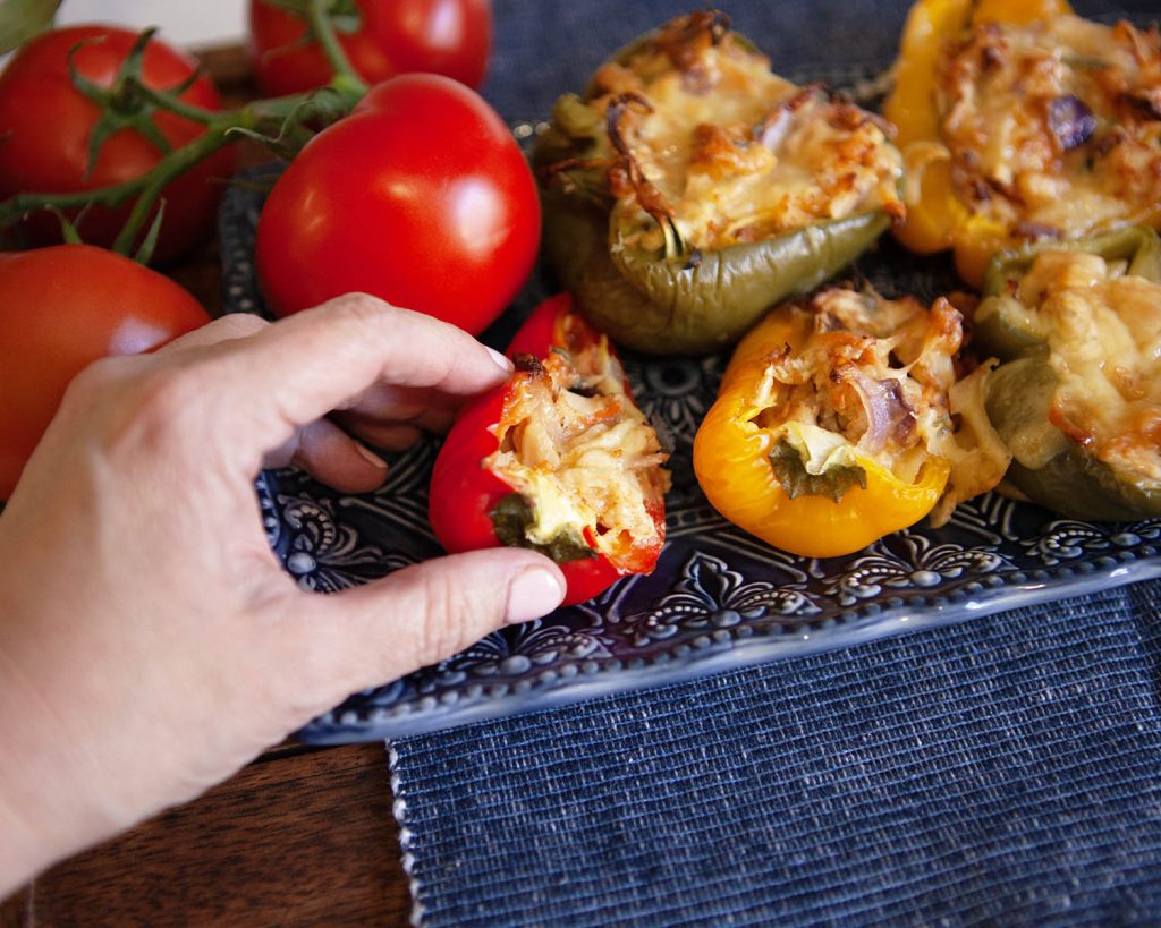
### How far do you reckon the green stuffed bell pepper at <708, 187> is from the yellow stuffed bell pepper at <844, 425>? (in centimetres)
roughly 6.8 centimetres

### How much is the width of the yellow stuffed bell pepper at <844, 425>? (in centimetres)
It measures about 7.0 centimetres.

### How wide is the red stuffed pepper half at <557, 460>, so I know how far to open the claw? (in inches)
Just about 2.0 inches.

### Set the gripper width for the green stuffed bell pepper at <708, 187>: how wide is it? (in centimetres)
The green stuffed bell pepper at <708, 187>: about 8.7 centimetres.

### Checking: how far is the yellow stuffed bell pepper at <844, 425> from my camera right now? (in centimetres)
Close to 37.4 centimetres.

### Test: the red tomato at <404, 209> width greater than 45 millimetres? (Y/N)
Y.

